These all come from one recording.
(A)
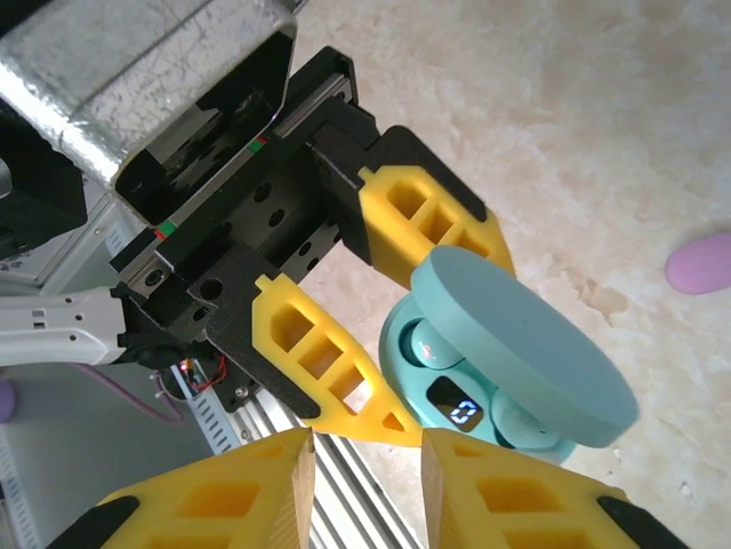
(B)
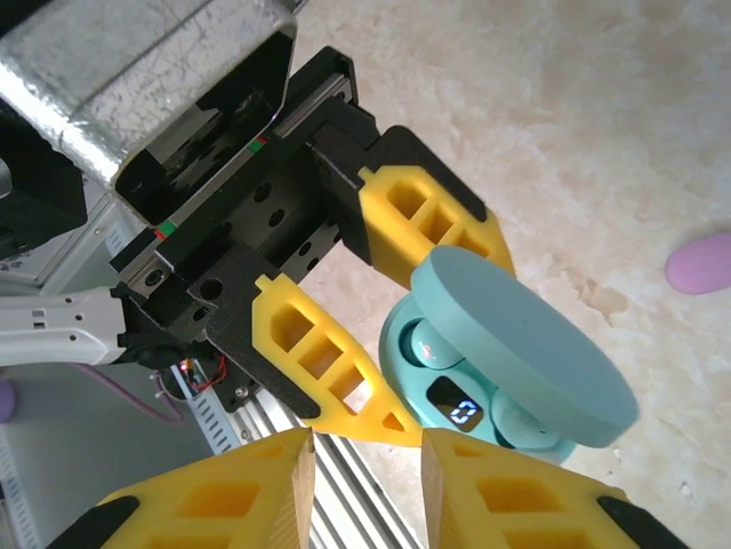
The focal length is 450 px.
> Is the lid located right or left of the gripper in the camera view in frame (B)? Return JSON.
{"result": "right"}
